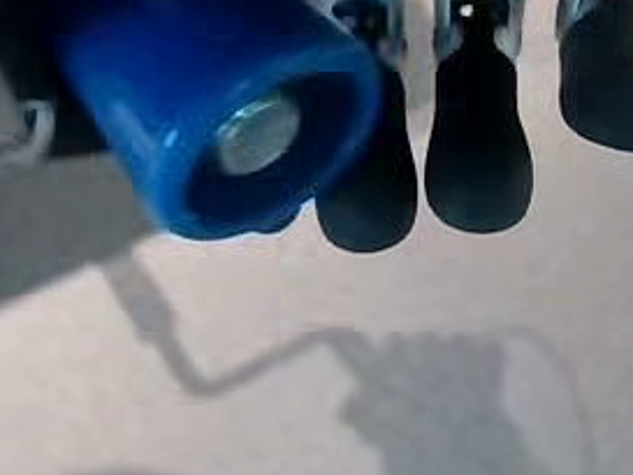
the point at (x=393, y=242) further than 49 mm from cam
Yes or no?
yes

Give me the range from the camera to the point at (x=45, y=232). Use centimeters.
49.7 cm

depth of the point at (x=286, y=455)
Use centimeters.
44.9 cm

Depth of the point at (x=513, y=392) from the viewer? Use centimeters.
48.1 cm

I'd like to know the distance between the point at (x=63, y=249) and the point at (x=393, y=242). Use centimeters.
41.9 cm

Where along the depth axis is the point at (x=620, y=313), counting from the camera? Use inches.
20.2 in

